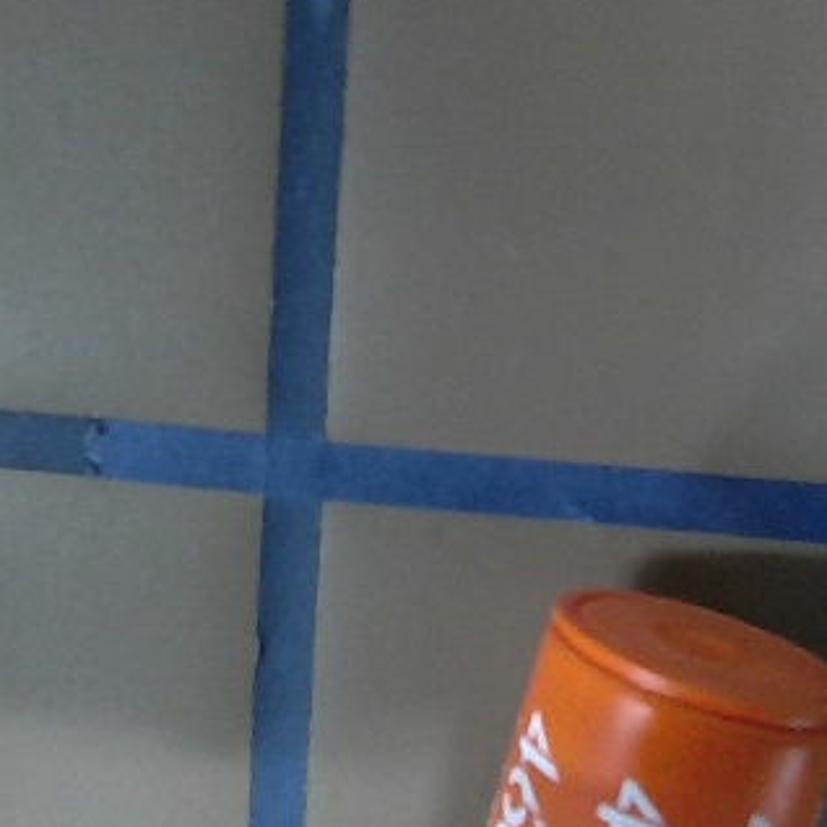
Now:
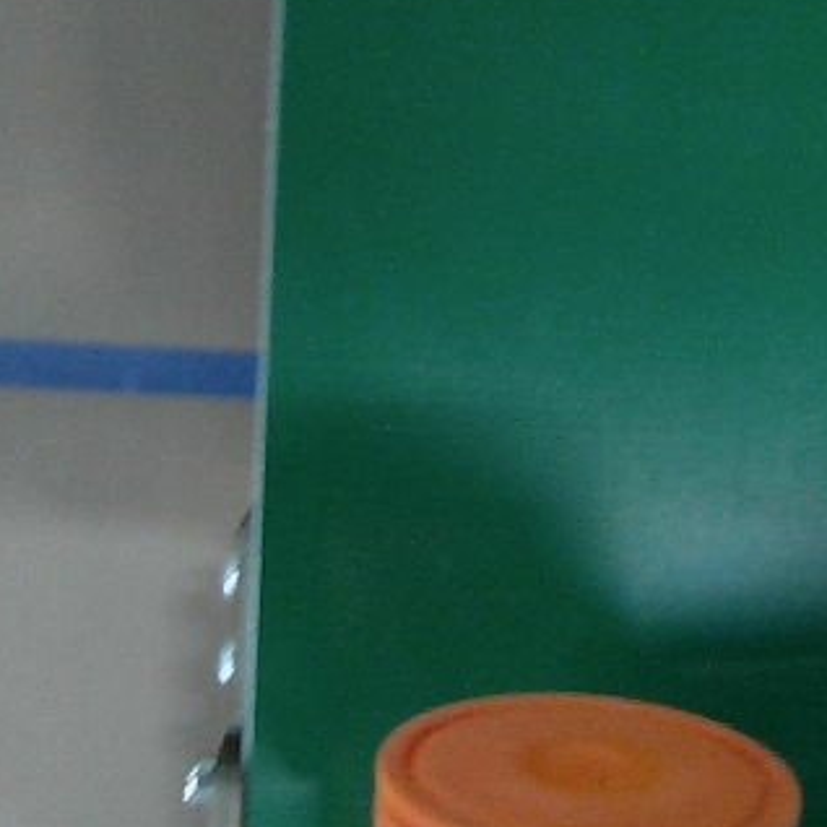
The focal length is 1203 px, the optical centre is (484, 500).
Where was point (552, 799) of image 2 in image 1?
moved
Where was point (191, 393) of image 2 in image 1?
out of view
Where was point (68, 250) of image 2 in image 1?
out of view
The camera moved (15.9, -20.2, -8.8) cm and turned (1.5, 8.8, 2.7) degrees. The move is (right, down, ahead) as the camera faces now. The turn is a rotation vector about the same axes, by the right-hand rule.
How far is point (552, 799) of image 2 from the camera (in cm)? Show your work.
Same point in image 1: it moved, so can't triangulate
Depth: about 13.9 cm
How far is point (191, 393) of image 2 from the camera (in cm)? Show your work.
Same point in image 1: out of view, so can't triangulate
Depth: about 25.8 cm
